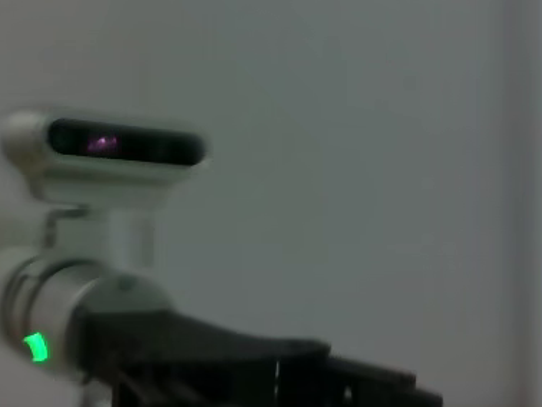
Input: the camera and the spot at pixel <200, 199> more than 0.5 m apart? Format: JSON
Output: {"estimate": true}
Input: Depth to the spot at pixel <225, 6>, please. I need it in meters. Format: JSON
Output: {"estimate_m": 0.850}
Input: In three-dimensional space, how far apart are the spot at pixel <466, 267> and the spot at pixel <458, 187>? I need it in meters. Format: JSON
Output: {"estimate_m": 0.087}
